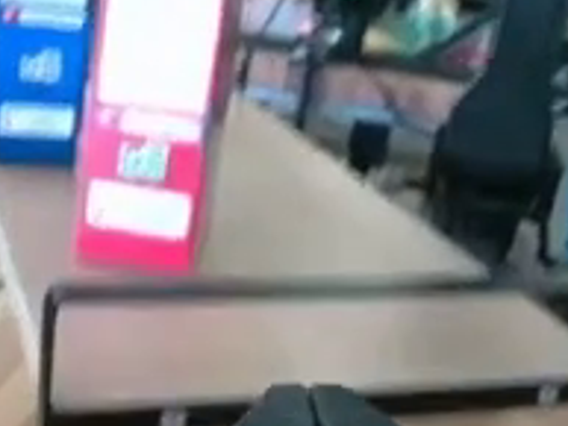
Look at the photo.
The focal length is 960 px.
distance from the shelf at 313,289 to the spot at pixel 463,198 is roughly 36.1 cm
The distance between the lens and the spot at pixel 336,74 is 180.4 cm.
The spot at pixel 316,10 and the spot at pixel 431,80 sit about 29.5 cm from each other.
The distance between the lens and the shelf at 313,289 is 33.4 cm.
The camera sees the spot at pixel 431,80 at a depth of 186.3 cm.
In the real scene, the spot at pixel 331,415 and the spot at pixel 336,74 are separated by 173.4 cm, point to point.
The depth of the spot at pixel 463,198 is 67.5 cm.
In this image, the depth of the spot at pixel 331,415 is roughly 9.5 cm.
